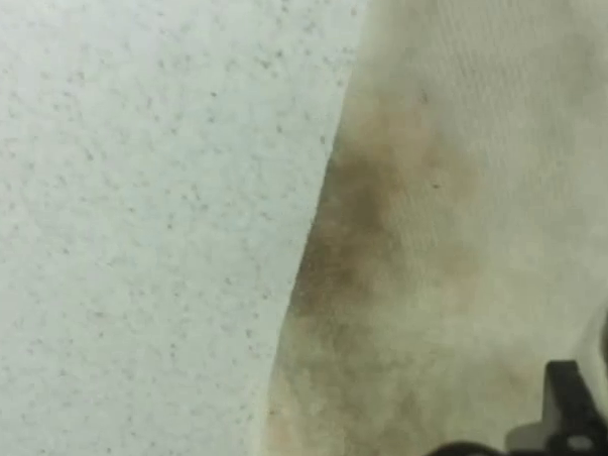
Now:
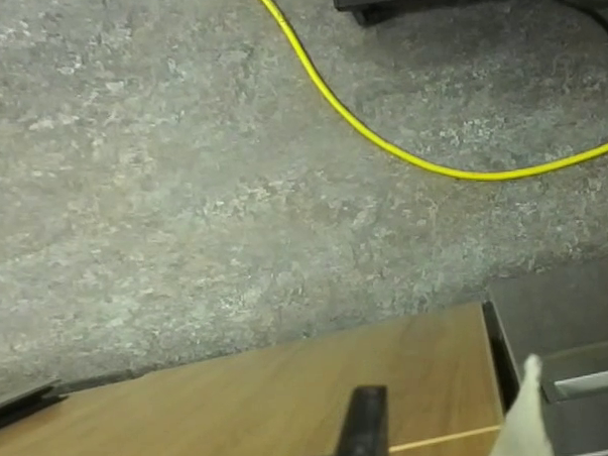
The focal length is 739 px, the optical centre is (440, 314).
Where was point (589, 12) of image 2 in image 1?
out of view
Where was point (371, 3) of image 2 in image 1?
out of view
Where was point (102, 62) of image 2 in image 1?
out of view
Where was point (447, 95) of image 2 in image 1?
out of view
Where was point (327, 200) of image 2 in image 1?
out of view
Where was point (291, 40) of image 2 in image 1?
out of view
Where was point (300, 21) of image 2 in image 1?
out of view
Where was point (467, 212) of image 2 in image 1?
out of view
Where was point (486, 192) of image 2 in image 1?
out of view
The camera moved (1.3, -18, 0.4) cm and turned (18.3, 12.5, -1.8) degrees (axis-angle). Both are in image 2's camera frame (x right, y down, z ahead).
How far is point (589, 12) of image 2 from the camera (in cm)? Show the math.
Same point in image 1: out of view, so can't triangulate
Depth by eye ≈ 100.5 cm
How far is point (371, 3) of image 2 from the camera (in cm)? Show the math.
Same point in image 1: out of view, so can't triangulate
Depth by eye ≈ 97.8 cm
